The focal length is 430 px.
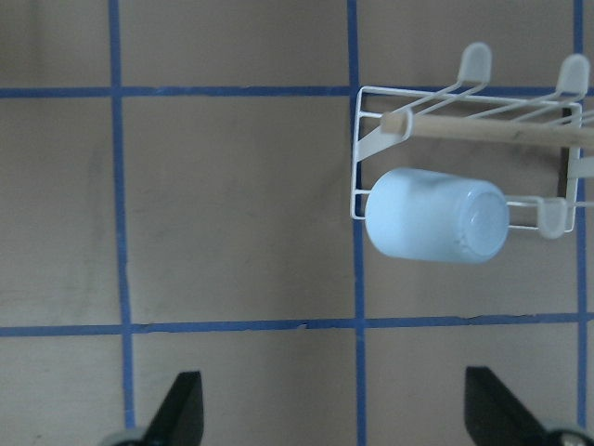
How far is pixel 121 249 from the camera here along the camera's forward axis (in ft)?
1.421

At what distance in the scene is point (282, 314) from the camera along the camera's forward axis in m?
0.442

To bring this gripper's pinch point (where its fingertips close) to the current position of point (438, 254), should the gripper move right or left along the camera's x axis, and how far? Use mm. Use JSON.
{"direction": "right", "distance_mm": 86}

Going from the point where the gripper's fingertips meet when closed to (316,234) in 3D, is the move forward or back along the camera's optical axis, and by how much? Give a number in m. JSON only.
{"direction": "forward", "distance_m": 0.281}

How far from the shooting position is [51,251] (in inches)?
16.93

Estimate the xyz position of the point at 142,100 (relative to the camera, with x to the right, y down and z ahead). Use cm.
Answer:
(-15.5, -12.1, 42.9)

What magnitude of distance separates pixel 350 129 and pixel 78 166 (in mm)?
274

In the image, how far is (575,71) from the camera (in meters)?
0.285

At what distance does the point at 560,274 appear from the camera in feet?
1.485

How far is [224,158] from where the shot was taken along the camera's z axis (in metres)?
0.434

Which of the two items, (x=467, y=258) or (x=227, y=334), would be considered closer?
(x=467, y=258)

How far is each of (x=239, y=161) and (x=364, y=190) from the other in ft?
0.421

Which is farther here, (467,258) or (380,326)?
(380,326)

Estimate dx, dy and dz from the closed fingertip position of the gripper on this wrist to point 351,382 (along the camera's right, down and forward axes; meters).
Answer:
(0.043, 0.107, 0.288)

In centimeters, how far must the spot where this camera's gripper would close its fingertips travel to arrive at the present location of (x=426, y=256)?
17.8

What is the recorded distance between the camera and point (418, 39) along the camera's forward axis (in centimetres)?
43.7

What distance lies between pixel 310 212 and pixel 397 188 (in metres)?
0.126

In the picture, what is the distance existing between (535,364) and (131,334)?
0.421m

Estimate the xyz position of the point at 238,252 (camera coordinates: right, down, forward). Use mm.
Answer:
(-62, 30, 438)

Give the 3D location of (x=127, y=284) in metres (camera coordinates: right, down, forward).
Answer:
(-0.172, 0.062, 0.435)

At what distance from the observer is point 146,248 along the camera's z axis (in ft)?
1.425

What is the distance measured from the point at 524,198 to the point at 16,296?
0.527 meters

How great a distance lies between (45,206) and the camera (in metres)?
0.428

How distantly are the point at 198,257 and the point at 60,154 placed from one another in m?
0.169

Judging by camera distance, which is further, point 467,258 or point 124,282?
point 124,282
